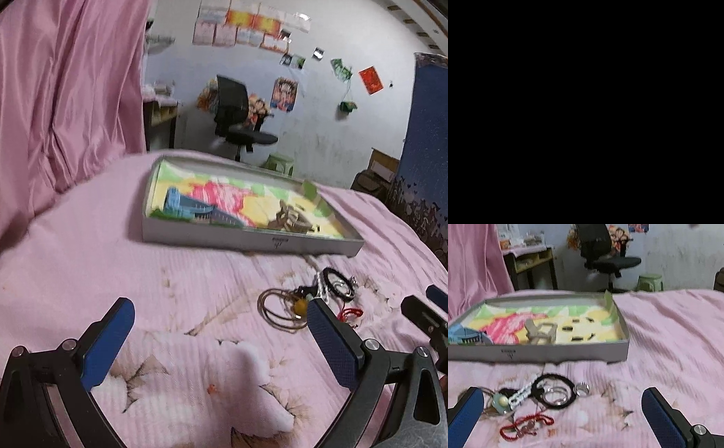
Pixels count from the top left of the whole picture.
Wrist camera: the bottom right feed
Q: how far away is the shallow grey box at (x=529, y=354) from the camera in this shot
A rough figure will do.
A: Approx. 27 centimeters
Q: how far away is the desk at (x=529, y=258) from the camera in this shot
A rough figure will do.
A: Approx. 144 centimeters
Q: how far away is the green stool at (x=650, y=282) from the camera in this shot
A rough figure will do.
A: Approx. 187 centimeters
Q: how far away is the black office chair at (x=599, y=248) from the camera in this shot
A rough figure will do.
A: Approx. 172 centimeters
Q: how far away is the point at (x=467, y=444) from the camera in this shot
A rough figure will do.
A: Approx. 13 centimeters
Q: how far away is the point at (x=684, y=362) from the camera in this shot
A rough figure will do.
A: Approx. 25 centimeters
